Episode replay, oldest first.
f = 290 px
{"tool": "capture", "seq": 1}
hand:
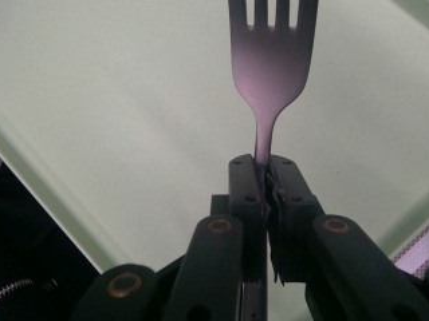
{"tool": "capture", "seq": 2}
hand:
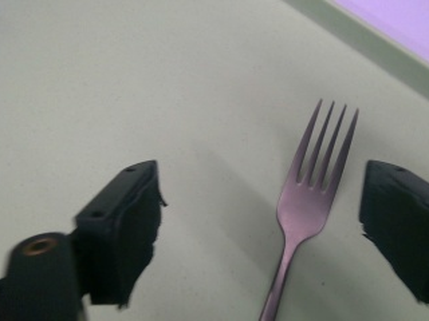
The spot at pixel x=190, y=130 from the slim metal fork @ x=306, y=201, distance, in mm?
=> 74mm
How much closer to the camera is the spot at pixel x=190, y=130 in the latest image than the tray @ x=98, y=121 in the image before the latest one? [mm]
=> 57mm
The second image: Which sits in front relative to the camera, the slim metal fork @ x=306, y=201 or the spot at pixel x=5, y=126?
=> The slim metal fork @ x=306, y=201
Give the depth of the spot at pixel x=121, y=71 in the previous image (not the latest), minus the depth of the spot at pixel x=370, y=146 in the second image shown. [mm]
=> 77mm
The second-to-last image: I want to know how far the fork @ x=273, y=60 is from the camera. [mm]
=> 93mm
